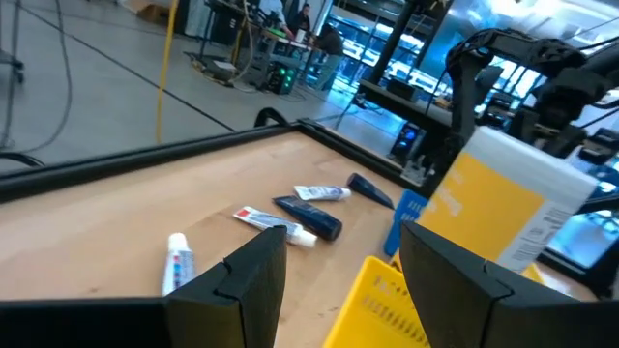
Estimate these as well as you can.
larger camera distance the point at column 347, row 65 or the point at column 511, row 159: The point at column 347, row 65.
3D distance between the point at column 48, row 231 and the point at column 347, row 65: 485.4 centimetres.
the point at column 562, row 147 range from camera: 45.5 centimetres.
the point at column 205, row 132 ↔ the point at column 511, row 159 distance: 267.3 centimetres.
